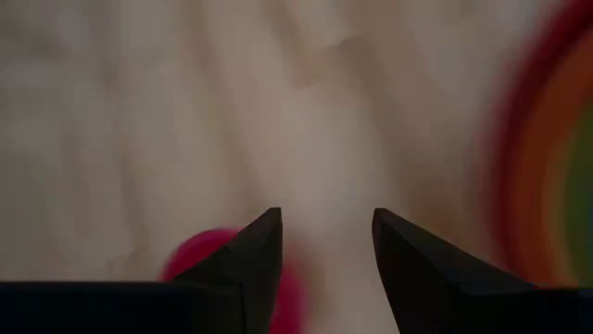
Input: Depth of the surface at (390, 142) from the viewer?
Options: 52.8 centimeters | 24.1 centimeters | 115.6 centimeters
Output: 24.1 centimeters
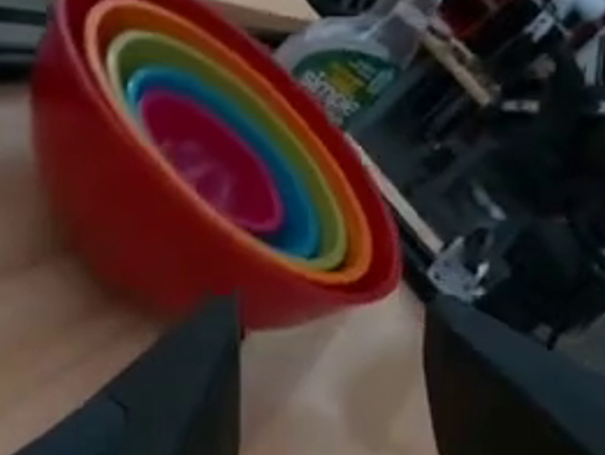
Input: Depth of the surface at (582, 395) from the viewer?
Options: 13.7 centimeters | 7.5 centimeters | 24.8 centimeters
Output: 7.5 centimeters
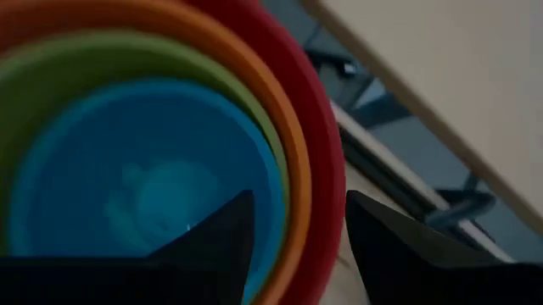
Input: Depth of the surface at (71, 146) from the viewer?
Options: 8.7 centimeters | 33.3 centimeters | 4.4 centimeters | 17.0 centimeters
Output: 17.0 centimeters
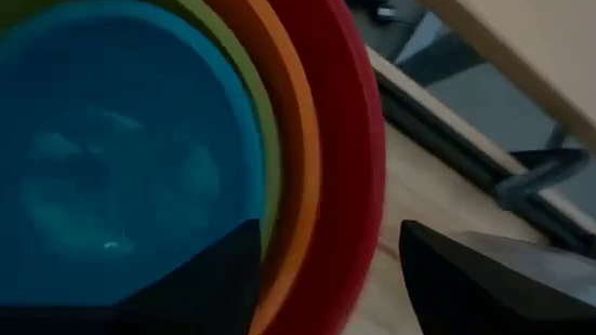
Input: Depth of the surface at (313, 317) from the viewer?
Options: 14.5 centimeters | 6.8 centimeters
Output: 14.5 centimeters
